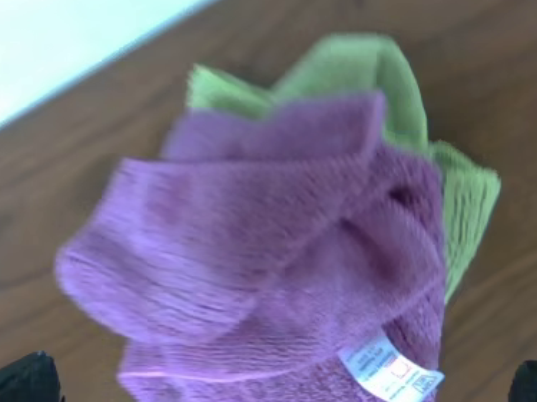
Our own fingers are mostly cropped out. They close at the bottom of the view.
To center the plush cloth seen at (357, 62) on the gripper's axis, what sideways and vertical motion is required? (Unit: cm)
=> 3.4 cm right and 5.1 cm up.
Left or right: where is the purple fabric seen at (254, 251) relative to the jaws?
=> Left!
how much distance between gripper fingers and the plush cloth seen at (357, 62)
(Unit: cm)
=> 16.6 cm.
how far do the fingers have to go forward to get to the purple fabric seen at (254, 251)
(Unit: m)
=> 0.081 m forward.
